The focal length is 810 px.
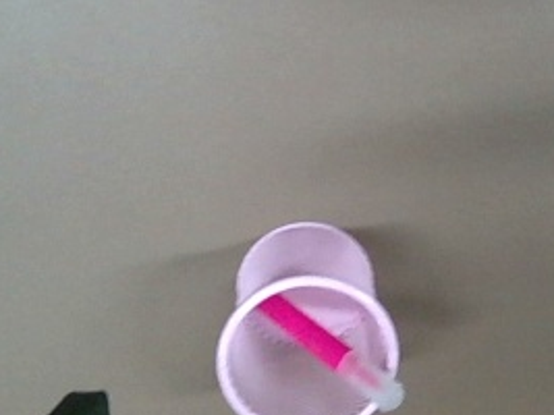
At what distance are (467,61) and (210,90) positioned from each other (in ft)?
0.498

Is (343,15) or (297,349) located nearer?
(343,15)

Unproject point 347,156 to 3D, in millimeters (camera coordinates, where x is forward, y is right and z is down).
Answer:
(482, 43, -31)

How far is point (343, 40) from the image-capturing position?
462 millimetres

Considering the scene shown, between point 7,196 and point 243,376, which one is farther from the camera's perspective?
point 7,196

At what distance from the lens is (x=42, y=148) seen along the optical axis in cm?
48.3

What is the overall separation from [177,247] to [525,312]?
0.223 meters

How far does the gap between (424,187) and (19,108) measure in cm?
23.8

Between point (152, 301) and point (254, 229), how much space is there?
7.6cm

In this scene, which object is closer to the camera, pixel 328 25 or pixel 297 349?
pixel 328 25

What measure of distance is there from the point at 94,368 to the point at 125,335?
0.029 meters

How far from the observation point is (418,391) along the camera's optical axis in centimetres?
52.6

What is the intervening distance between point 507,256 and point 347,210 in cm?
10.7

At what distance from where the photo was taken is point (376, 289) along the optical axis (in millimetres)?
506

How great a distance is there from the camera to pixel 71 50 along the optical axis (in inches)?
18.37

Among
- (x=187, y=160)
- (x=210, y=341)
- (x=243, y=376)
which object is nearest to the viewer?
(x=243, y=376)

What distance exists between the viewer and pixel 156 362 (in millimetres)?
521

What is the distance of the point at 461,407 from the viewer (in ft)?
1.736

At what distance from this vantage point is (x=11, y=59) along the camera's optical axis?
469 mm

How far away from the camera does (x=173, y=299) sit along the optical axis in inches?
20.04

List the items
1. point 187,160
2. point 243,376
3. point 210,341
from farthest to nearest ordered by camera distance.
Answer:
point 210,341 → point 187,160 → point 243,376

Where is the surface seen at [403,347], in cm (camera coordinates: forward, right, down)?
(51.7, 8.2, 8.9)

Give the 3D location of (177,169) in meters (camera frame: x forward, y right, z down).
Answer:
(0.486, -0.057, -0.023)
